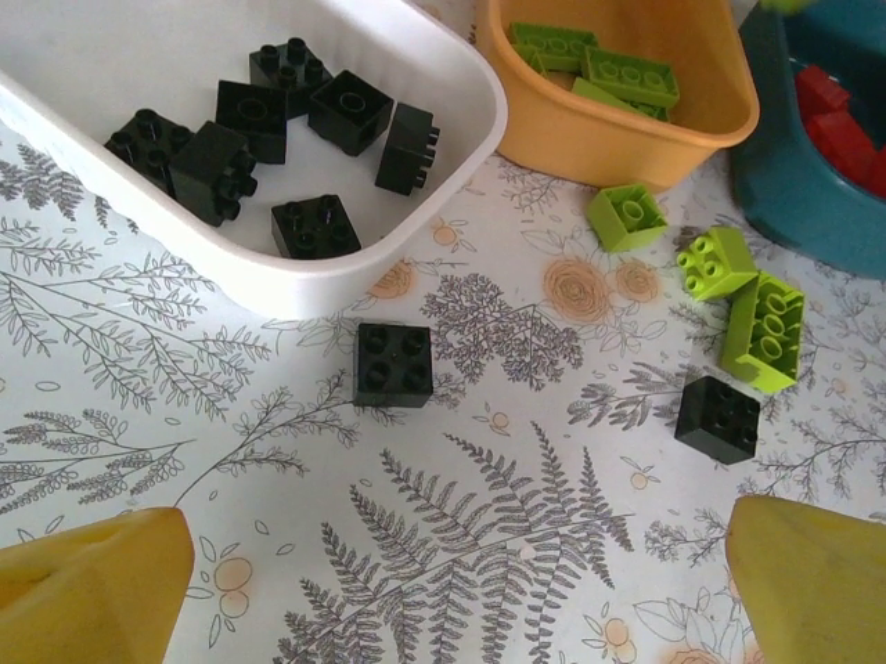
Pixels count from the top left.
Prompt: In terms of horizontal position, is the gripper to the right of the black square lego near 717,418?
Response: no

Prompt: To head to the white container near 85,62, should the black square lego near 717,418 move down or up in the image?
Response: up

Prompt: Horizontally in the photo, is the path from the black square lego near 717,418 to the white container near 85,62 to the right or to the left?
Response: left

